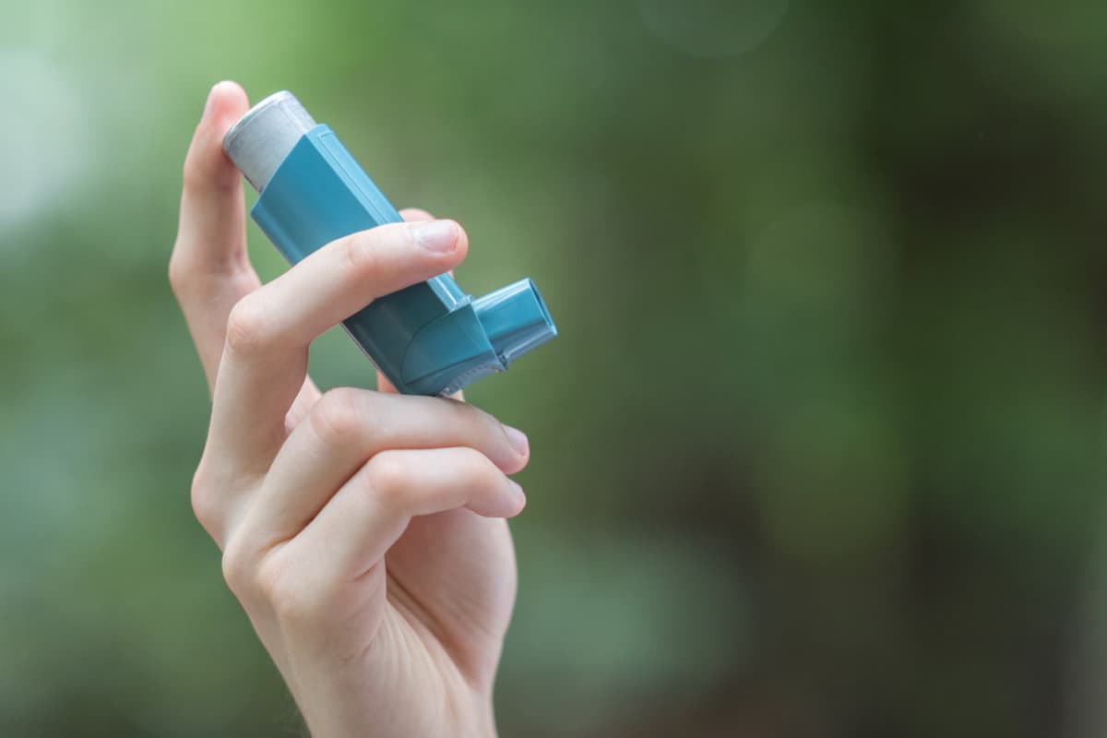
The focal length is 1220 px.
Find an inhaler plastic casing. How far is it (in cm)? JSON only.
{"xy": [349, 205], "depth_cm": 30.2}
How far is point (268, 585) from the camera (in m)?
0.31
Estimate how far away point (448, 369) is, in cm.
30.6
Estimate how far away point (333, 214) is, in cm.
30.2
